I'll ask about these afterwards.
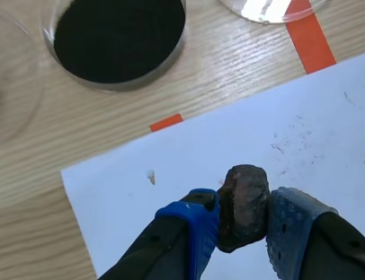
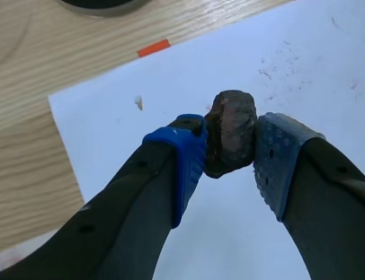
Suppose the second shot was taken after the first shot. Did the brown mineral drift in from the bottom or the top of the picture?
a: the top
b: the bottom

b

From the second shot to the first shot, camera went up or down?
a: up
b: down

a

